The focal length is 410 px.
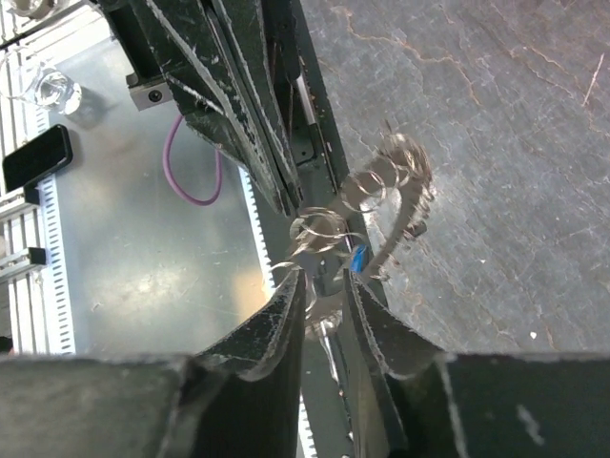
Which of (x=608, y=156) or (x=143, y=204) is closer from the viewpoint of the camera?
(x=608, y=156)

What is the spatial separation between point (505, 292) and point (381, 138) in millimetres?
248

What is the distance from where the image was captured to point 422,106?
20.96 inches

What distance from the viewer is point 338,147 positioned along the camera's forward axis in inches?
22.40

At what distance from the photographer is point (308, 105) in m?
0.592

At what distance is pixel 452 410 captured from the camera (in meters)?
0.031

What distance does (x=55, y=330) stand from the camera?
681 mm

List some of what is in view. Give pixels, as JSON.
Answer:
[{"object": "coiled wire keyring", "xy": [315, 230]}]

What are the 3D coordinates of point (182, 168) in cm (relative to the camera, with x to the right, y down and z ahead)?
(-18.7, -9.3, 64.5)

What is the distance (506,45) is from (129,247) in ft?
2.003

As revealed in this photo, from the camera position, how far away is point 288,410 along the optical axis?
80 millimetres

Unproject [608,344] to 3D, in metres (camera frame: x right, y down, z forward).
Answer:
(0.330, 0.126, 0.423)

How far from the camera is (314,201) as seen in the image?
0.564m

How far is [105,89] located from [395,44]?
1.629 feet

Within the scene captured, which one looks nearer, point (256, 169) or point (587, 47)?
point (256, 169)

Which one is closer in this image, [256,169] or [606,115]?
[256,169]

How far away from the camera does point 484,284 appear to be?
47.5cm

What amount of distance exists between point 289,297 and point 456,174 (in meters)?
0.445
